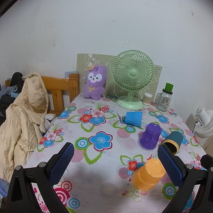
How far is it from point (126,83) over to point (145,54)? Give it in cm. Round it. It's about 17 centimeters.
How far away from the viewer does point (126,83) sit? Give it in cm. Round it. 49 centimeters from the camera.
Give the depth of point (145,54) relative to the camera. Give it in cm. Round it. Looks like 41 centimeters.
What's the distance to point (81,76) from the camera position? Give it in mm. Somewhere near 695 millimeters.
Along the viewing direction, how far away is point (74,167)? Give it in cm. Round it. About 23 centimeters.
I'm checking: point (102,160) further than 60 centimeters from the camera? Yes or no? No.
